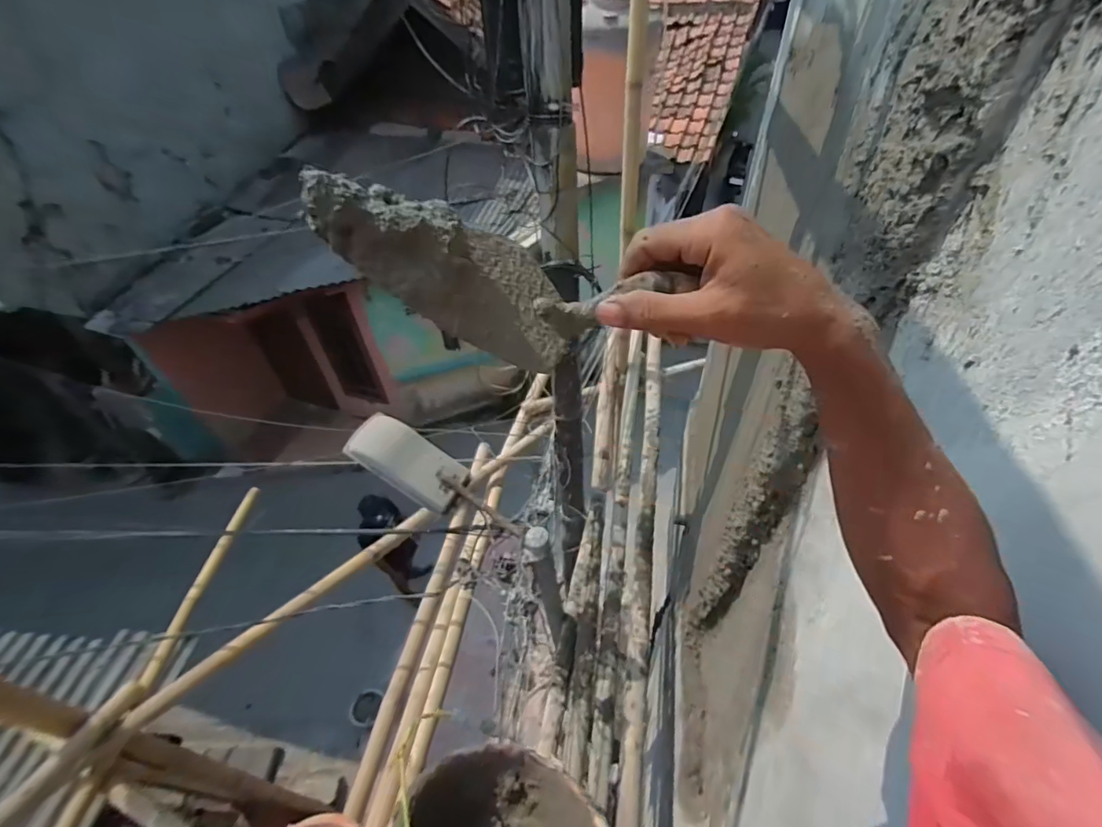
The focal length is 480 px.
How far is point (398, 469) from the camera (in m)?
1.208
